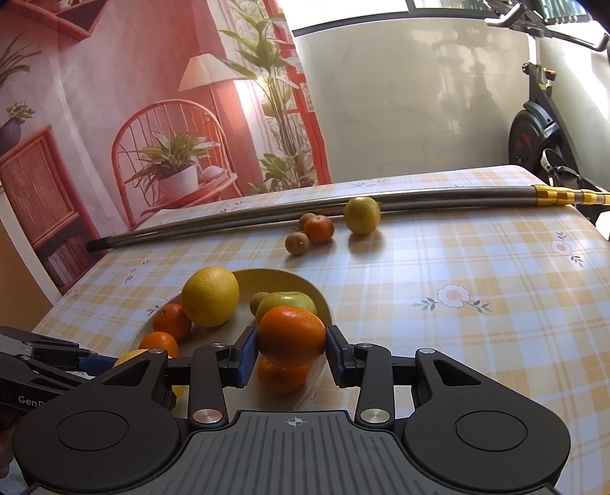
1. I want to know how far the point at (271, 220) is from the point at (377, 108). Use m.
Approx. 1.115 meters.
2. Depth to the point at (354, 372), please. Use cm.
Approx. 9.3 centimeters.
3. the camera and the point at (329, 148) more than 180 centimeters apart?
No.
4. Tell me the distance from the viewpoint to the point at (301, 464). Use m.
Approx. 0.043 meters.
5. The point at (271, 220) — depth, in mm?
Approx. 423 millimeters.
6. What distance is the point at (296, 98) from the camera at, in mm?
Approx. 1062 millimeters.
